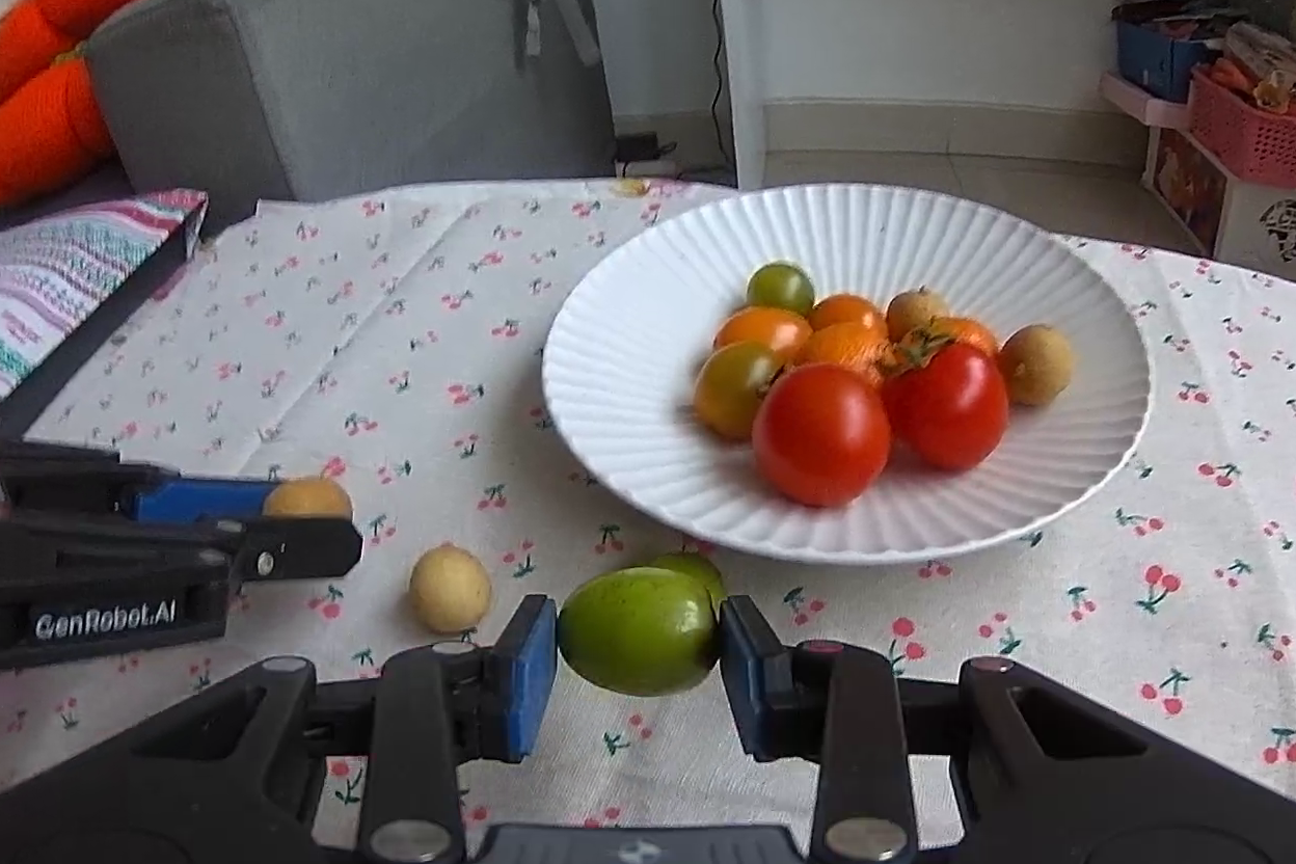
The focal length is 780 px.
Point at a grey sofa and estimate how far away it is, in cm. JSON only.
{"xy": [353, 44], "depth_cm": 53.2}
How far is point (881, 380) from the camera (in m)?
0.230
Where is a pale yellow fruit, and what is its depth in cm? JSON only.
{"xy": [449, 589], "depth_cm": 21.9}
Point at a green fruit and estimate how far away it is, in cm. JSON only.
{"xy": [639, 630], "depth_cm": 13.3}
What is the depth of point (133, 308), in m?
0.452
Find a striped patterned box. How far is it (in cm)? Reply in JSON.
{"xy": [10, 314], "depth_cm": 37.1}
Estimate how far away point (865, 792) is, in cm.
6.4
